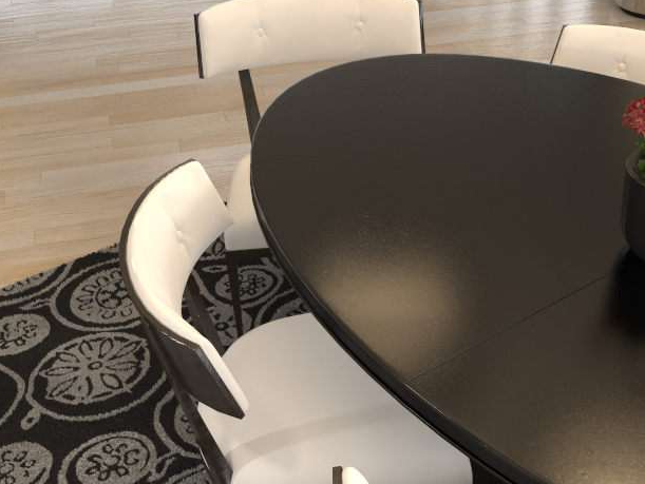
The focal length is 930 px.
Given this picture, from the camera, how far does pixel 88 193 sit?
352cm

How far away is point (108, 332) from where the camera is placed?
2.80 metres

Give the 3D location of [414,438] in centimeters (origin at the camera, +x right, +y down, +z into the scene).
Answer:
(18, 38, 178)

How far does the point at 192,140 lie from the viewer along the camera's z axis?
12.6 feet

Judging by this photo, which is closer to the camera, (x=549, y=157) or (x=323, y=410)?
(x=323, y=410)

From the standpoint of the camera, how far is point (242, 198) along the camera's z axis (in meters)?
2.58

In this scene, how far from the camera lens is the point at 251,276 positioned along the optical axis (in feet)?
9.87

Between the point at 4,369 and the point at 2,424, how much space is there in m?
0.23

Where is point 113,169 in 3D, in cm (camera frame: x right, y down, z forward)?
(-78, -26, 366)

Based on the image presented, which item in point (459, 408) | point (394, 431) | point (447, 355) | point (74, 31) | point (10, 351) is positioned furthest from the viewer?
point (74, 31)

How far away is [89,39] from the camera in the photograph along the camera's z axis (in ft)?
15.5

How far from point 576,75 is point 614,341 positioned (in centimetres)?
103

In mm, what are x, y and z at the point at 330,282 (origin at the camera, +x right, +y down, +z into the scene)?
(15, 71, 1669)

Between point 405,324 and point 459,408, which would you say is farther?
point 405,324

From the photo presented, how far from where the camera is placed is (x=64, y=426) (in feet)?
8.11

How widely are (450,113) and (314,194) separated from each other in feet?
1.51

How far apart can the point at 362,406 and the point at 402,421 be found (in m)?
0.09

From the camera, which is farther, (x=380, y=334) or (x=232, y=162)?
(x=232, y=162)

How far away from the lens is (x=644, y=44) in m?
2.45

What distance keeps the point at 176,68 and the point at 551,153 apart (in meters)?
2.71

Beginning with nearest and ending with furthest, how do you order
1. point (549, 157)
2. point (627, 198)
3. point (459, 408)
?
1. point (459, 408)
2. point (627, 198)
3. point (549, 157)

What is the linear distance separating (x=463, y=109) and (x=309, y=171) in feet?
1.45

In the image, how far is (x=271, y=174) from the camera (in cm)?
200
